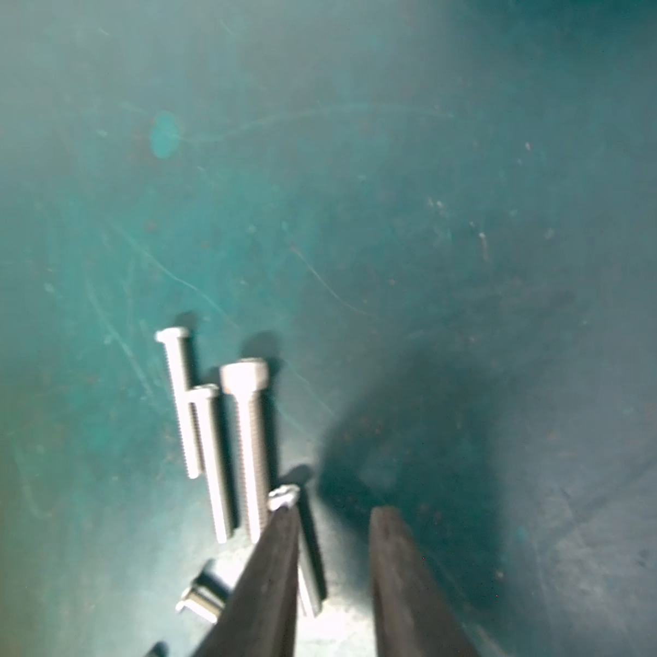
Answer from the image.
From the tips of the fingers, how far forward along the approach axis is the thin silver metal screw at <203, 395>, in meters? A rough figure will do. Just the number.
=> 0.03
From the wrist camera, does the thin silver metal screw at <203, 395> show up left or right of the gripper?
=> left
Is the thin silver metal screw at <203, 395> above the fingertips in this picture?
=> yes
